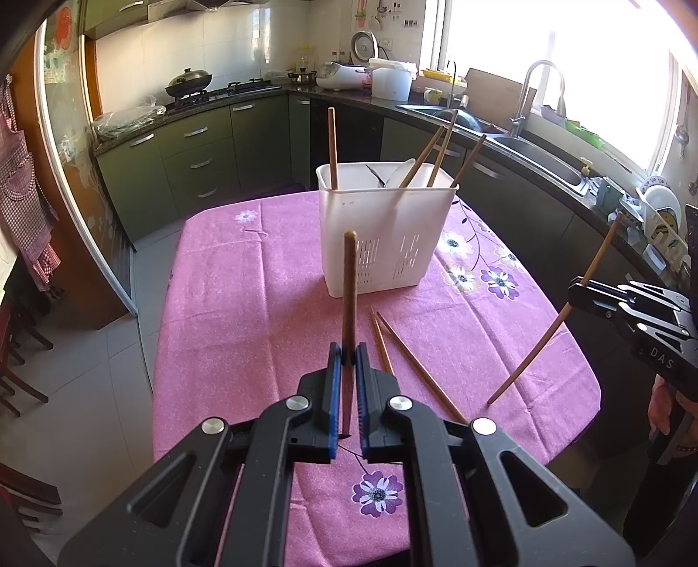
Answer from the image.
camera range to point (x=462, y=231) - 468 mm
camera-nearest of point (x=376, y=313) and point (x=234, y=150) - point (x=376, y=313)
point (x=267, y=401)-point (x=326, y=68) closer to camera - point (x=267, y=401)
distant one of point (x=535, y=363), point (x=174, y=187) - point (x=174, y=187)
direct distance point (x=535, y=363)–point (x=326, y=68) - 1633 mm
